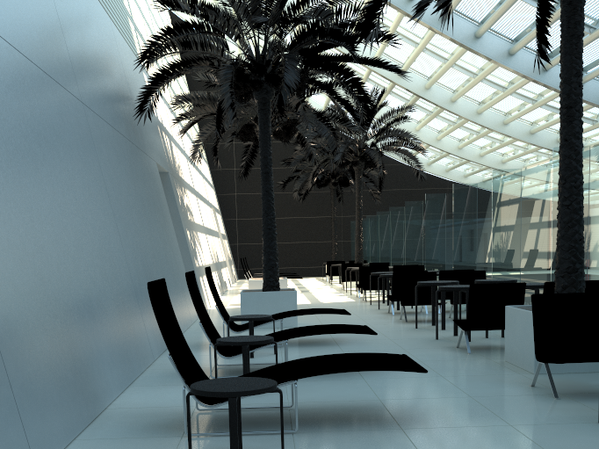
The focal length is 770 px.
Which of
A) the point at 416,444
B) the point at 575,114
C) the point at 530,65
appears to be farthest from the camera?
the point at 530,65

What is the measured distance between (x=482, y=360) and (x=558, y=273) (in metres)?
1.33

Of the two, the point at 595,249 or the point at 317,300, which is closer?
the point at 595,249

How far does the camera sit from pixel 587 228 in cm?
1082

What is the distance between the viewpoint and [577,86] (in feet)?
27.9

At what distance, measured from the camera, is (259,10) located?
541 inches

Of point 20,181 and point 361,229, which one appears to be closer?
point 20,181

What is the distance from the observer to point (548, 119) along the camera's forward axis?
993 inches

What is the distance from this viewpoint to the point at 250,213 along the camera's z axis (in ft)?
127

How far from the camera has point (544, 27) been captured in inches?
406

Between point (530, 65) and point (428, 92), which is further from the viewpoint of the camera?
point (428, 92)

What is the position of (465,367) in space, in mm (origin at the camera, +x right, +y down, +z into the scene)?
(1848, 1589, 8436)

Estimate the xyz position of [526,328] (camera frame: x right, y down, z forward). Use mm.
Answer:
(2418, 1102, 8132)

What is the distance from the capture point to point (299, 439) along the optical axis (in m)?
5.33

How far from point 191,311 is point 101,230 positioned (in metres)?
6.50

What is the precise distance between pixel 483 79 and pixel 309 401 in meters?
18.5

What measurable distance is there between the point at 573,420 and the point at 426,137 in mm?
27399

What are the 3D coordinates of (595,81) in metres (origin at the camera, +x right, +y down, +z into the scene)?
(7.51, -3.55, 20.42)

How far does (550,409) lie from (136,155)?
8953mm

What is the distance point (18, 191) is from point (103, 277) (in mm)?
2213

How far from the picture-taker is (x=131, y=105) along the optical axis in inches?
566

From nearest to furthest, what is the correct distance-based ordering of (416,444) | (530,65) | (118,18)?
(416,444)
(118,18)
(530,65)

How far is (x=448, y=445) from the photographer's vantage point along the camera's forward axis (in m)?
5.06
